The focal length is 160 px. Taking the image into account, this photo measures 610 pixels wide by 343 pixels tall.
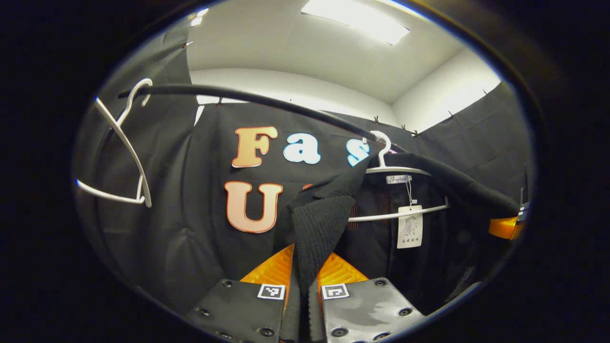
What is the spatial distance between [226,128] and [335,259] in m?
0.945

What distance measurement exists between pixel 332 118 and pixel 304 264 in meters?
0.226

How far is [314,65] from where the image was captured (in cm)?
146.7

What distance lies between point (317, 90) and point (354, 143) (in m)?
1.147

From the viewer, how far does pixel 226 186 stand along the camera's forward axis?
2.383 feet

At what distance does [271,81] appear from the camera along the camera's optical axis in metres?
1.452

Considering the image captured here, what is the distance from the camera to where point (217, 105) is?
33.17 inches

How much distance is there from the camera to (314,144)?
2.891 feet

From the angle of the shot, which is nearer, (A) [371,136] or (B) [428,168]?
(B) [428,168]

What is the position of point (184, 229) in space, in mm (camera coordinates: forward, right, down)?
(581, -648, 344)

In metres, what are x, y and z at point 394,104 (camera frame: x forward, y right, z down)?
(2.032, 1.557, -1.364)

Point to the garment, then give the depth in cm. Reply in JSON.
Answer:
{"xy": [381, 248], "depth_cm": 20.4}

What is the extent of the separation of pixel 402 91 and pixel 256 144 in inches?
95.91

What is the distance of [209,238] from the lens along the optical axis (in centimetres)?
64.6

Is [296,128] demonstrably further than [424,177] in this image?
Yes

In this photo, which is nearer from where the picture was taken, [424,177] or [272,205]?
[424,177]

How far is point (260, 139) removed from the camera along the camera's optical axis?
0.811 meters

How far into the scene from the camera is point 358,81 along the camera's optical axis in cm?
171.3

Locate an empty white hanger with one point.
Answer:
[121, 157]
